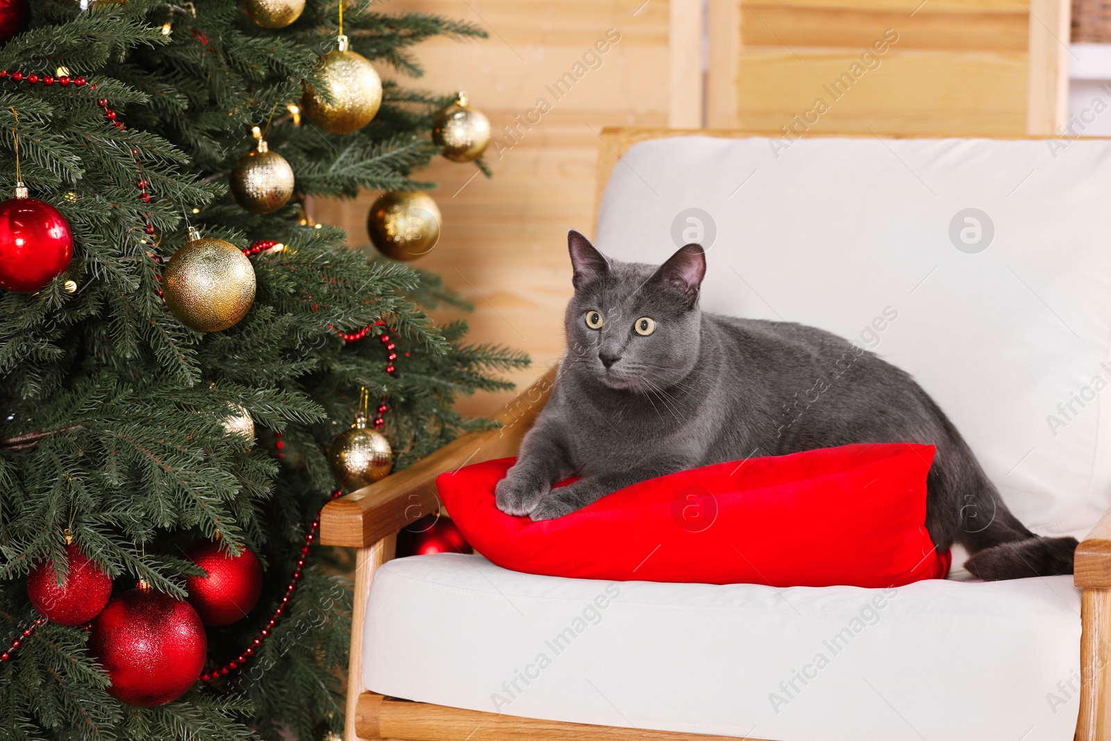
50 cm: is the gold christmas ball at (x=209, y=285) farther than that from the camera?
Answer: yes
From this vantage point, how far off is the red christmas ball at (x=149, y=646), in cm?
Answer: 113.0
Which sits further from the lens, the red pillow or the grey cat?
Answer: grey cat
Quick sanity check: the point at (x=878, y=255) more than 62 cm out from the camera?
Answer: yes
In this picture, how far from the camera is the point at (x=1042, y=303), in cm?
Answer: 121.9
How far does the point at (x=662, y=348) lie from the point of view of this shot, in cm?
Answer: 111.0
